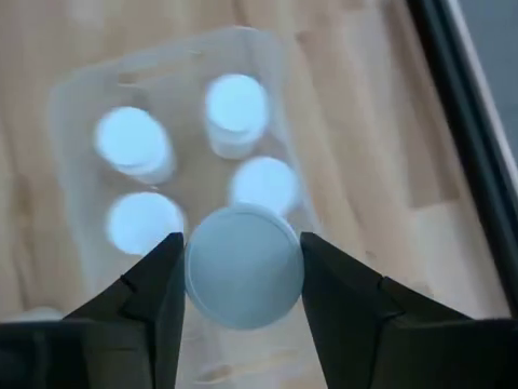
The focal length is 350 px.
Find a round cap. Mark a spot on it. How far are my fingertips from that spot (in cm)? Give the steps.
Where the fingertips would meet: at (250, 253), depth ≈ 10.9 cm
Round cap: at (243, 253), depth ≈ 9.9 cm
Ahead = object depth − fingertip depth = 9.9 − 10.9 = -1.0 cm
Right of the fingertips ≈ -0.3 cm
Down from the fingertips ≈ -0.2 cm
Distance = √(ahead² + right² + down²) = √((-1.0)² + (-0.3)² + (-0.2)²) = 1.1 cm
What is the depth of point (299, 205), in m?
0.275
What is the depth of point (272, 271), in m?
0.098
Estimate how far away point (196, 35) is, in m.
0.296
